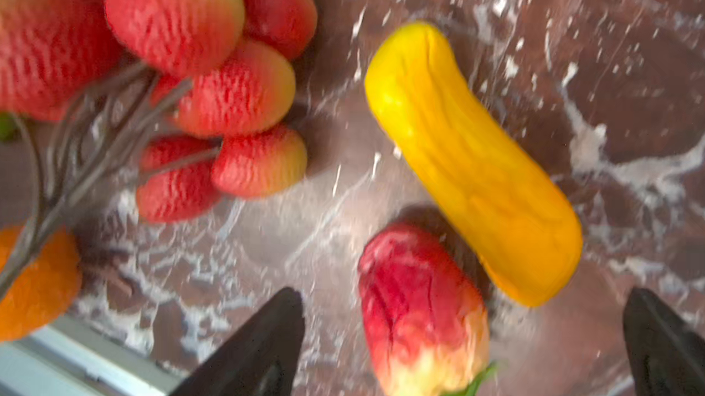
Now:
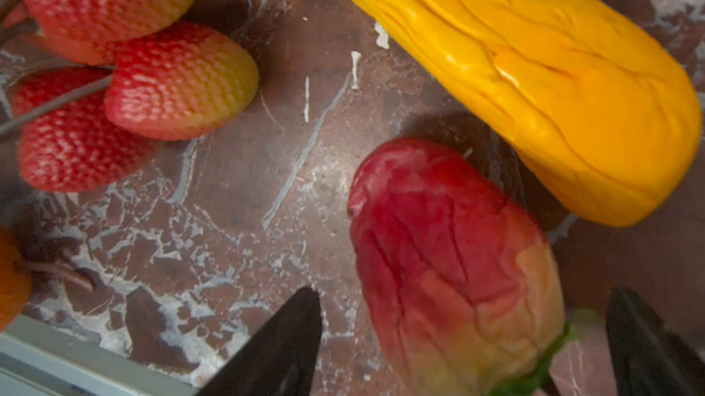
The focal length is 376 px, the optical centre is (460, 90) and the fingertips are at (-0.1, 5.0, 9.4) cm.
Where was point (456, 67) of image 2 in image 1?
[447, 198]
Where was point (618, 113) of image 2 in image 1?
[532, 242]
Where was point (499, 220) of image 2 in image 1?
[458, 293]
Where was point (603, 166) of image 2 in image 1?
[520, 270]
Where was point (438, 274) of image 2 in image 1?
[417, 321]
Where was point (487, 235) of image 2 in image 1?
[449, 302]
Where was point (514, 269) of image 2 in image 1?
[462, 326]
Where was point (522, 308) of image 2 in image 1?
[463, 352]
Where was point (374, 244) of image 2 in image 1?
[376, 294]
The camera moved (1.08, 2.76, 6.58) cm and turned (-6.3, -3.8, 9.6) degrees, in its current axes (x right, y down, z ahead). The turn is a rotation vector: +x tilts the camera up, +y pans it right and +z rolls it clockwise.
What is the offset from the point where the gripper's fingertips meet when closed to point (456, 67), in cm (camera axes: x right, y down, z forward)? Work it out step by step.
In image 1: (447, 198)
Lens distortion: small, but non-square pixels can throw off triangulation
Depth ≈ 8.2 cm
Right of the camera = (x − centre x) × depth ÷ focal length = (456 − 460) × 8.2 ÷ 376 = -0.1 cm
Down from the camera = (y − centre y) × depth ÷ focal length = (67 − 90) × 8.2 ÷ 376 = -0.5 cm
From the fingertips = (right, down, depth) − fingertips = (-0.1, -0.5, 8.2) − (-0.1, 5.0, 9.4) = (0.0, -5.5, -1.2) cm
Would closing now pinch that exact spot? no
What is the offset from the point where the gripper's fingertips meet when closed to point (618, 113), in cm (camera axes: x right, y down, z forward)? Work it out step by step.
In image 1: (532, 242)
Lens distortion: small, but non-square pixels can throw off triangulation
Depth ≈ 7.8 cm
Right of the camera = (x − centre x) × depth ÷ focal length = (618 − 460) × 7.8 ÷ 376 = 3.3 cm
Down from the camera = (y − centre y) × depth ÷ focal length = (113 − 90) × 7.8 ÷ 376 = 0.5 cm
From the fingertips = (right, down, depth) − fingertips = (3.3, 0.5, 7.8) − (-0.1, 5.0, 9.4) = (3.4, -4.5, -1.6) cm
Would closing now pinch that exact spot? no
